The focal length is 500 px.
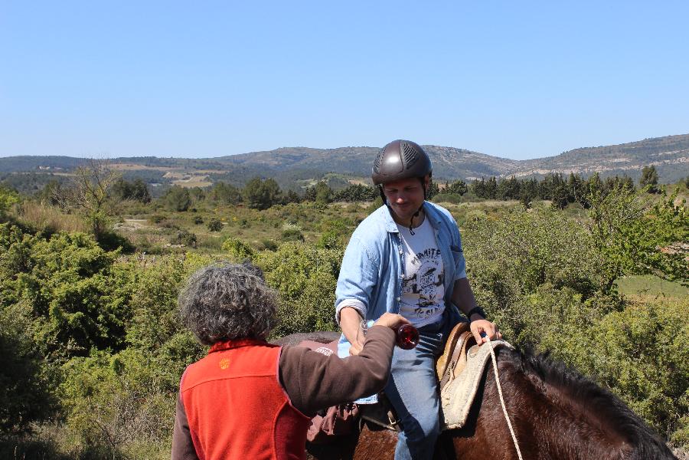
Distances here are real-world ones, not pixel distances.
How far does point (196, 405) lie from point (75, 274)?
48.5 feet

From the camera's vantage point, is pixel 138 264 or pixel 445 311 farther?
pixel 138 264

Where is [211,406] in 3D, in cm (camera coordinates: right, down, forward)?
(-54, 72, 206)

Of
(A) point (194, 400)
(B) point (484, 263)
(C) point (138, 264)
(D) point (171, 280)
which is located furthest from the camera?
(C) point (138, 264)

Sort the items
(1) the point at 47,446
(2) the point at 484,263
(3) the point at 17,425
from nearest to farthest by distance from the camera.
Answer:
(1) the point at 47,446
(3) the point at 17,425
(2) the point at 484,263

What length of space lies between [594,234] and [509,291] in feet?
41.8

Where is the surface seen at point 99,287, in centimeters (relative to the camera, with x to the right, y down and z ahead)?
(-689, 161, 1420)

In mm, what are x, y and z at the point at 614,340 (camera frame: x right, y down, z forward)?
(4645, 1904, 8680)

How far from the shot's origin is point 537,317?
467 inches

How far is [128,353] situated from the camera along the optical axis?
10266mm

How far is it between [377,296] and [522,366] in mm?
946

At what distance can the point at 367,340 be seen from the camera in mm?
2328

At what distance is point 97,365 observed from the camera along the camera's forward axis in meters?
11.0

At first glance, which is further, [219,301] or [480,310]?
[480,310]

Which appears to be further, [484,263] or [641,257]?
[641,257]

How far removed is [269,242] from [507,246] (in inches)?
1022

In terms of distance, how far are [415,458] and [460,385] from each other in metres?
0.49

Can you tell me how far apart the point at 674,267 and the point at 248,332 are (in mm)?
25058

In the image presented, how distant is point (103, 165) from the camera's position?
162ft

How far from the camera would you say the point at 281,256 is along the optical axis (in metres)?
12.6

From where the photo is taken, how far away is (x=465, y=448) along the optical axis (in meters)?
2.90

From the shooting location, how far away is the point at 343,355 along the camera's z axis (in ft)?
10.3

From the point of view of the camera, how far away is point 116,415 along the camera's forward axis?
7.67 meters
